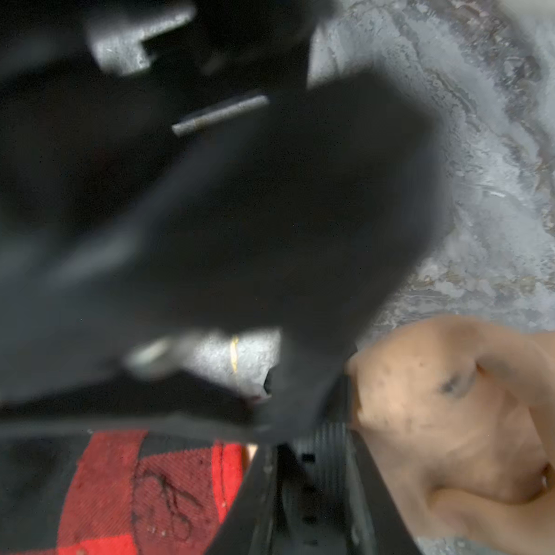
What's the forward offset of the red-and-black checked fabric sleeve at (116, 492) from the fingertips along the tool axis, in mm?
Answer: 10 mm
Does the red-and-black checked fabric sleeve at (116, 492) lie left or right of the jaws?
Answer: left
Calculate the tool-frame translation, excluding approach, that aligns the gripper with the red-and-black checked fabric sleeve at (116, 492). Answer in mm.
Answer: left: 79 mm, then down: 40 mm
